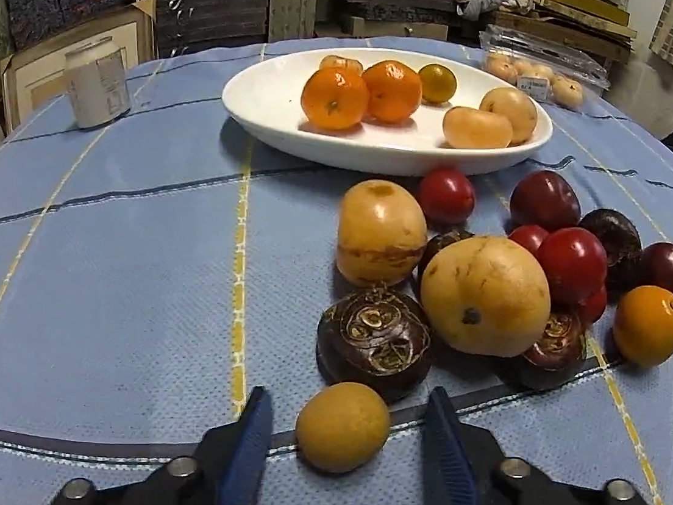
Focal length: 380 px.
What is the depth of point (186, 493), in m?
0.069
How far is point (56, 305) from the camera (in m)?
0.149
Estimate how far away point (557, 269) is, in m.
0.125
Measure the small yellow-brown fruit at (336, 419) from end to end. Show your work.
Physical span ≈ 2.6 cm
Opposite edges: (318, 392), (366, 464)
Span in the image = √((366 - 318)² + (464 - 392)²) = 87 px
